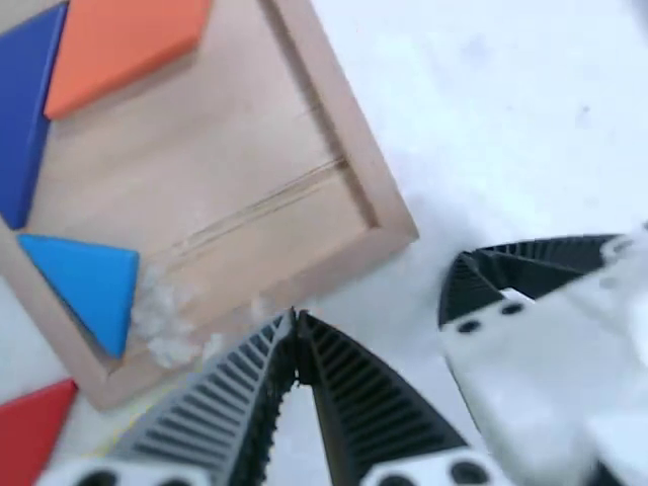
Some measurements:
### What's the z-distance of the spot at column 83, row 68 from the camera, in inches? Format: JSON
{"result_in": 5.2}

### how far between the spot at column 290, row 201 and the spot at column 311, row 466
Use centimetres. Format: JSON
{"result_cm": 10.1}

